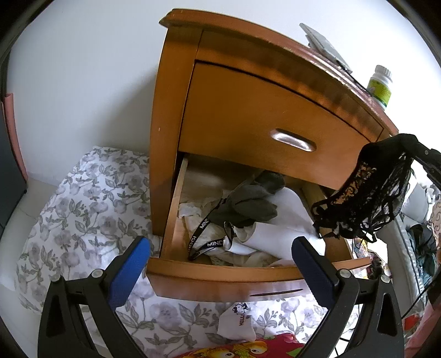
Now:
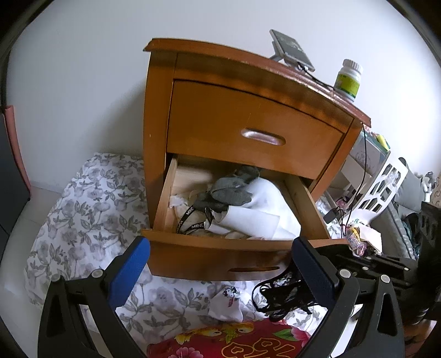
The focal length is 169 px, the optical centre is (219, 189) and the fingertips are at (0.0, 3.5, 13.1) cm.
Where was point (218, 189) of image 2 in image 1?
[241, 200]
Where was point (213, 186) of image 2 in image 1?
[232, 195]
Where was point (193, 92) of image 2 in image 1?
[218, 78]
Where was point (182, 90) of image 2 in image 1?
[204, 75]
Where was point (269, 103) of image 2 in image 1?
[305, 103]
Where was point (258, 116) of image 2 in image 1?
[291, 116]
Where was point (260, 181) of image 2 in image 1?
[285, 191]
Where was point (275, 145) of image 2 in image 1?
[305, 151]
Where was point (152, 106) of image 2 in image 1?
[165, 93]
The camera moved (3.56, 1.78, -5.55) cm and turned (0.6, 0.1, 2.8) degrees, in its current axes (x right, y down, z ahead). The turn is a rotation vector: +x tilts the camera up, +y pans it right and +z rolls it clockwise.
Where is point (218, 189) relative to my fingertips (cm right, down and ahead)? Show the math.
Same point in image 1: (241, 200)
Lens distortion: small
Without the rotation = (241, 200) rotated by (-0.6, -0.1, -2.8) degrees = (241, 201)
Shift in x = 241 - 218 = 23 px
Pixels from centre = 241 - 219 = 22 px
Depth = (focal length * move right - pixels from centre * move ahead) / shift = (169 * 3.56 - 22 * (-5.55)) / 23 = (601.64 - (-122.1)) / 23 = 723.74 / 23 = 31.5 cm
Right of the camera ~ -0.3 cm
Down from the camera ~ 0.1 cm
Offset = (right, down, depth) - fingertips = (-0.3, 0.1, 31.5) - (0.0, 3.5, 13.1) = (-0.3, -3.4, 18.4) cm
Between the fingers? no
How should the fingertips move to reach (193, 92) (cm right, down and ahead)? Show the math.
Same point in image 1: (218, 78)
Lens distortion: too large to triangulate
Depth ~ 25.0 cm
Right of the camera ~ -4.5 cm
Down from the camera ~ -16.4 cm
Offset = (right, down, depth) - fingertips = (-4.5, -16.4, 25.0) - (0.0, 3.5, 13.1) = (-4.5, -19.9, 11.9) cm
Between the fingers? no
